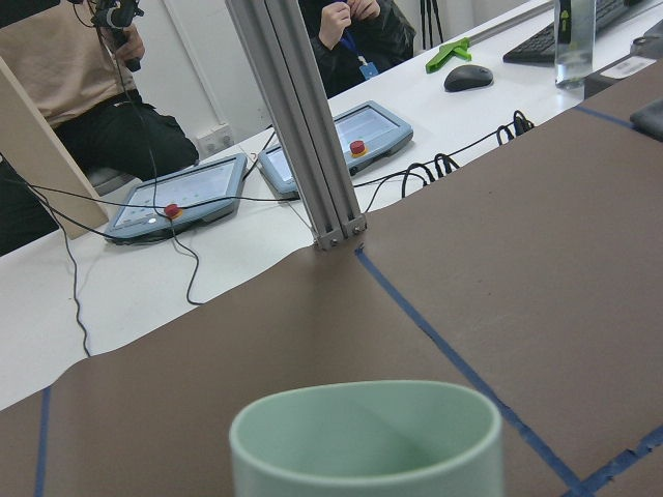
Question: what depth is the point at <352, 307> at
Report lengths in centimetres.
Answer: Around 53.0 cm

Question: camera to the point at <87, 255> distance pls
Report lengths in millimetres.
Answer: Around 1030 mm

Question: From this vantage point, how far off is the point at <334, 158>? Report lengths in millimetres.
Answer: Around 554 mm

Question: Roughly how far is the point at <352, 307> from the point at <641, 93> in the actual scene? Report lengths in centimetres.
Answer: Around 53.0 cm

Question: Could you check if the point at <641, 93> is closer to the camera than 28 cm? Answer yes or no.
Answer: No

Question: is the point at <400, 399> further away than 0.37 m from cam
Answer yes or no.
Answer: No

